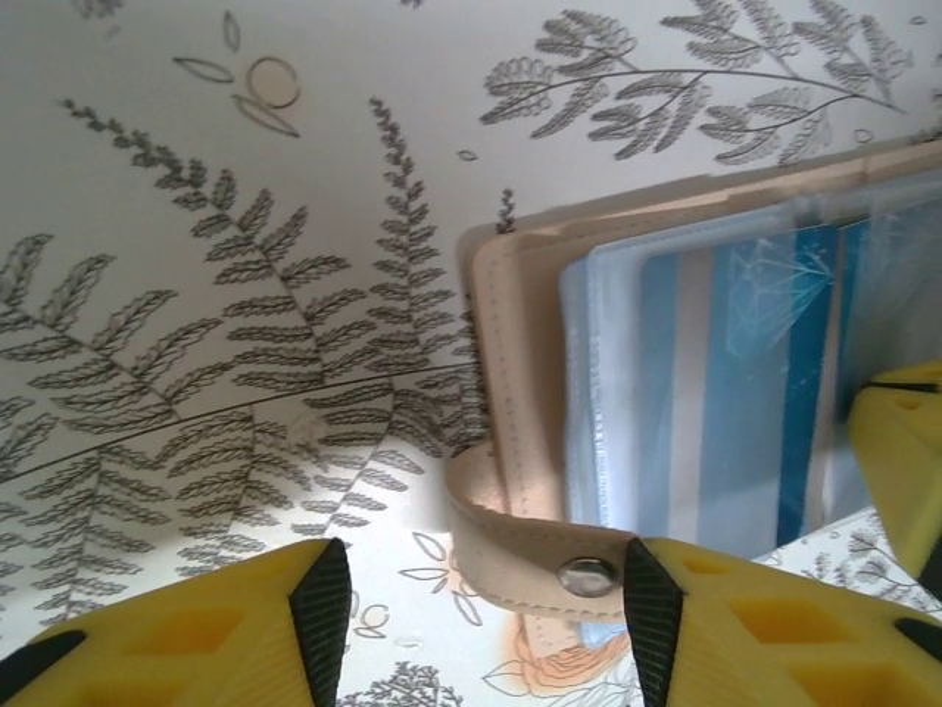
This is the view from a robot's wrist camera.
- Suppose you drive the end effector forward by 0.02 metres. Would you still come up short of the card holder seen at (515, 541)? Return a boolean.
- False
